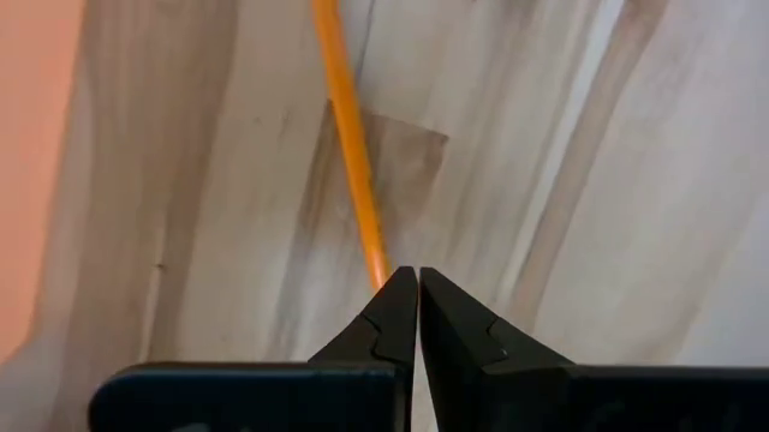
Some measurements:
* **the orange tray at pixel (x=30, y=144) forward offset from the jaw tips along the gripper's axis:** 1 in
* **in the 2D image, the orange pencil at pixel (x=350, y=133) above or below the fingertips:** Above
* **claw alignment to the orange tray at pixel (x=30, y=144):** Left by 5 in; up by 1 in
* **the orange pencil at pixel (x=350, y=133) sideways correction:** Left by 1 in
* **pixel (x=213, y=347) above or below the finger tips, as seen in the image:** Below
